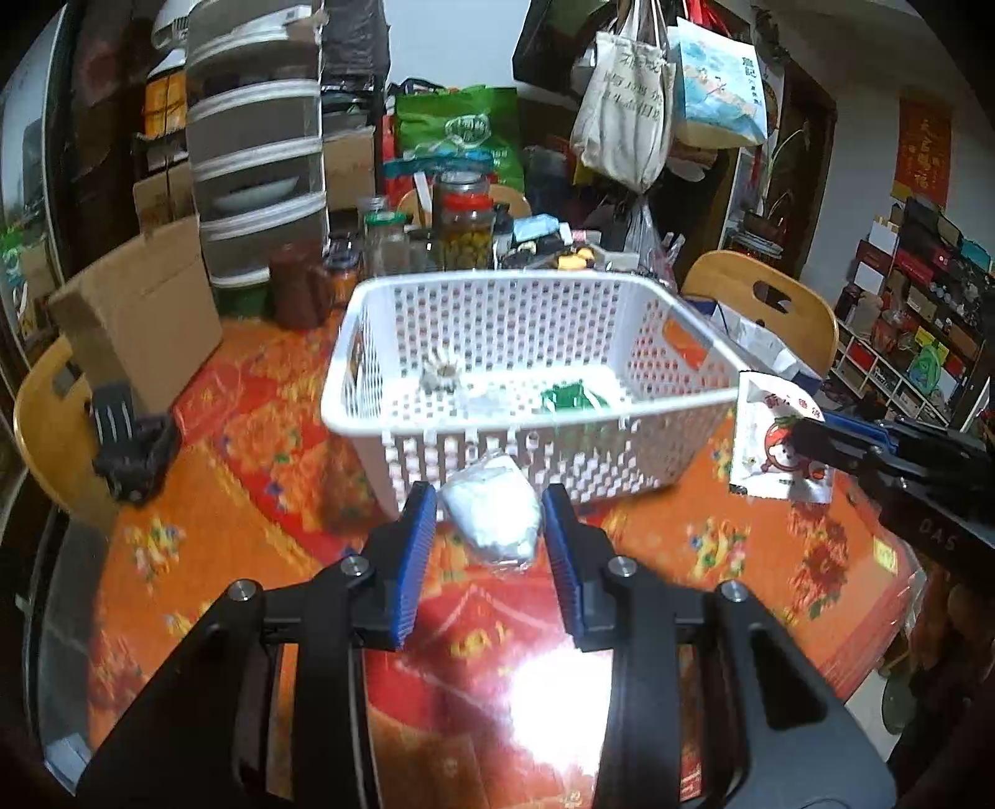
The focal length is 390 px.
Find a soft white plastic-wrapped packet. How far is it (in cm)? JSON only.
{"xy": [495, 518], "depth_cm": 10.5}
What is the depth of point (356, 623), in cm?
6.2
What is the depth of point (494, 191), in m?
0.994
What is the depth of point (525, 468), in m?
0.232
